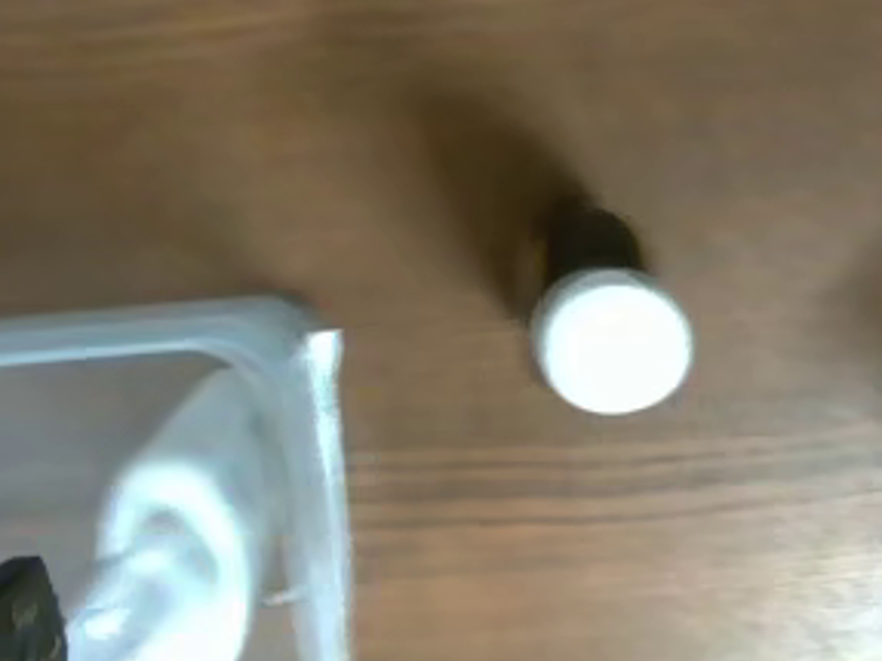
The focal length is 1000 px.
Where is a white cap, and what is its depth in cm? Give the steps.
Location: (613, 327)
Edges: (533, 341), (693, 341)
Size in the image = 693 - 533 = 160 px
True size ≈ 3.5 cm
Depth = focal length × true size / size in the image = 1000 × 3.5 / 160 = 21.9 cm
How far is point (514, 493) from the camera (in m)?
0.339
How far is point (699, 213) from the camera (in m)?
0.327
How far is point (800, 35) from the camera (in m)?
0.320
